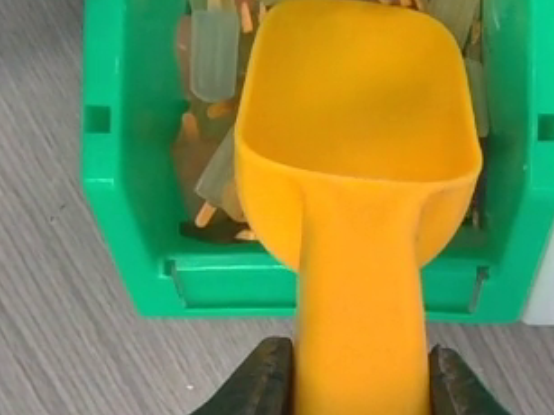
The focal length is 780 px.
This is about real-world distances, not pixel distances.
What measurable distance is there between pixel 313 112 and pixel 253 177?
0.04 m

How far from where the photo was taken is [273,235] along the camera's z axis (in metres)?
0.17

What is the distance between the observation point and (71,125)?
282 mm

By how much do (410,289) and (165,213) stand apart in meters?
0.11

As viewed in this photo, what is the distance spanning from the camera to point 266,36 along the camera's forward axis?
219 mm

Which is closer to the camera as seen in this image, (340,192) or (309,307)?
(309,307)

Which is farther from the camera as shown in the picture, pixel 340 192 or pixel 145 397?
pixel 145 397

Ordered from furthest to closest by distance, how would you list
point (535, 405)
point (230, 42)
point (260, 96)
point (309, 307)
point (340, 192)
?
point (535, 405) > point (230, 42) > point (260, 96) > point (340, 192) > point (309, 307)

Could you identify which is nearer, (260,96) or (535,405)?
(260,96)

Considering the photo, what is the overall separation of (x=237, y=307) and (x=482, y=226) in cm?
8.0

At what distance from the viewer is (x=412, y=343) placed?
0.13m

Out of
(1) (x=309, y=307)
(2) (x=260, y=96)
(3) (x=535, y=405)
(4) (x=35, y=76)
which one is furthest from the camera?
(4) (x=35, y=76)

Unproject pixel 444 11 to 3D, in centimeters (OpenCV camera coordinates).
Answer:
(5.4, -6.2, 24.8)

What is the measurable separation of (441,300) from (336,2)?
9.3 centimetres

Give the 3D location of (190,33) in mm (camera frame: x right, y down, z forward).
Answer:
(-25, -51, 242)

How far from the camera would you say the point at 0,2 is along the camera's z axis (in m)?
0.28

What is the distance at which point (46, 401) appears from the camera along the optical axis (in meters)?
0.28

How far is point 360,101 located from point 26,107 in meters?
0.13

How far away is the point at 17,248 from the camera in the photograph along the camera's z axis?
28.5 centimetres

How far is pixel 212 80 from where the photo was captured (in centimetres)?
24.1

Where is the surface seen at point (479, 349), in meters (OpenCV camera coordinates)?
(0.072, 0.050, 0.266)

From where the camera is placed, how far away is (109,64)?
0.20 meters
